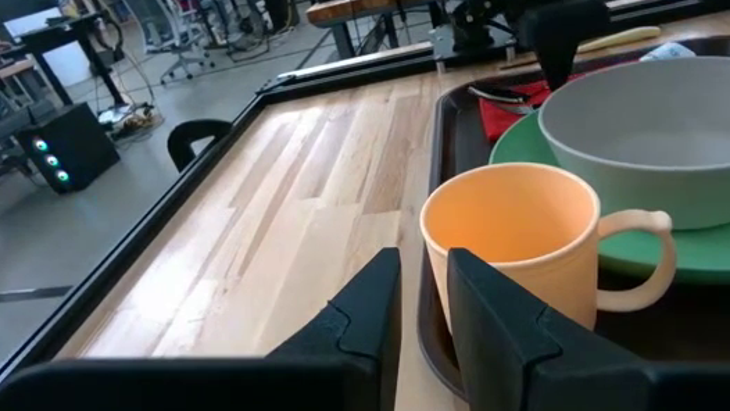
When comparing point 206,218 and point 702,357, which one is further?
point 206,218

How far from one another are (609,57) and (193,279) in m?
0.531

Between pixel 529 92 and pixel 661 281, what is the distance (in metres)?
0.351

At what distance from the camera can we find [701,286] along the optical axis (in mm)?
246

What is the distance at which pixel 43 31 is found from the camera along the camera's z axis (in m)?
3.488

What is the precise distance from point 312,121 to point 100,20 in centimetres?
464.8

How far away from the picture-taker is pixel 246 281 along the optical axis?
381 mm

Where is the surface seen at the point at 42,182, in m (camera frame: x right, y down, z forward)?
(-2.541, -0.183, 3.645)

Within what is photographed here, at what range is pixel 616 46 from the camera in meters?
0.592

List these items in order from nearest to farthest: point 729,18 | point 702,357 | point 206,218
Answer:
point 702,357
point 206,218
point 729,18

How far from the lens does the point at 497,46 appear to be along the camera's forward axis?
2.186 ft

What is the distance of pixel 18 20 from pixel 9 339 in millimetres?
2705

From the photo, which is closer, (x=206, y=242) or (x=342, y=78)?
(x=206, y=242)

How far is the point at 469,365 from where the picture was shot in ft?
0.278

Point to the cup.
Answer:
(511,253)

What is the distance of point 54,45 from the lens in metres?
3.562

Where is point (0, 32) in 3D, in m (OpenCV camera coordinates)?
(-2.661, -1.266, 3.368)

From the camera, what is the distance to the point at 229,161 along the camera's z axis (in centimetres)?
60.7
